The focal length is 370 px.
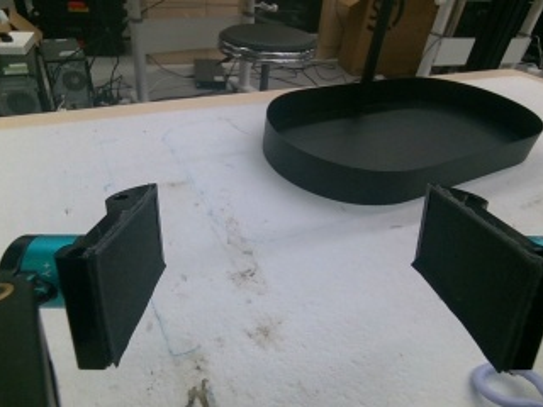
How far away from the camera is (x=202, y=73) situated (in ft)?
7.268

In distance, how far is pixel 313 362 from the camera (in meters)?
0.171

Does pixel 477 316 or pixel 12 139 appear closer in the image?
pixel 477 316

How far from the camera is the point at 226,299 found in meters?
0.194

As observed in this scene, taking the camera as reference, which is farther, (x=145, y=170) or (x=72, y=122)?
(x=72, y=122)

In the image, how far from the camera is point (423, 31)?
7.539 feet

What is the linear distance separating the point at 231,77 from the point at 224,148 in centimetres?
195.5

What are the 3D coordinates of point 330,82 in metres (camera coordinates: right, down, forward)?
(0.375, -0.783, 2.392)

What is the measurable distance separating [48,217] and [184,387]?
0.146 meters

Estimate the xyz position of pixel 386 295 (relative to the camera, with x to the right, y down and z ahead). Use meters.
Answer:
(0.064, 0.052, 0.209)

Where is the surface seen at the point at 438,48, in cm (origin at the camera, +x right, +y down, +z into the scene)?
(91.5, -85.2, 204.5)

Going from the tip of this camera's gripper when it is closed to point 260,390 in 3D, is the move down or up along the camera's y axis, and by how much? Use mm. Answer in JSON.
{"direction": "down", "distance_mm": 73}

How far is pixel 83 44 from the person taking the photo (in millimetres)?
2319

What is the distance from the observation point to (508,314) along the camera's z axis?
0.075 meters

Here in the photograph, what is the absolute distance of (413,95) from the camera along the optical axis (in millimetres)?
443

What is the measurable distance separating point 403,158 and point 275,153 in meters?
0.127

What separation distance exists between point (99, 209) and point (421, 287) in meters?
0.208

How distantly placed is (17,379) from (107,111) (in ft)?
1.182

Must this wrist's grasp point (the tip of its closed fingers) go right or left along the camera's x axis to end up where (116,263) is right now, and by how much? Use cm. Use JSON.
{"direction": "left", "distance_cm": 3.8}

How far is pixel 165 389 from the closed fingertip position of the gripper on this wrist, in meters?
0.096

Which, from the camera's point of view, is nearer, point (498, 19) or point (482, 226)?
point (482, 226)

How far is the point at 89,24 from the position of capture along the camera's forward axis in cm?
226.8

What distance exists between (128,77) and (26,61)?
2.735ft

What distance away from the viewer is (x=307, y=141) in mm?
348

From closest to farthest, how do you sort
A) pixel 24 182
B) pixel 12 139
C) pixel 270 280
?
pixel 270 280, pixel 24 182, pixel 12 139

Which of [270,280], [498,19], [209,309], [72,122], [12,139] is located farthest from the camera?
[498,19]

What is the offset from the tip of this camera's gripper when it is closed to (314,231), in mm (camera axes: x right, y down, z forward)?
(23, 11, 133)
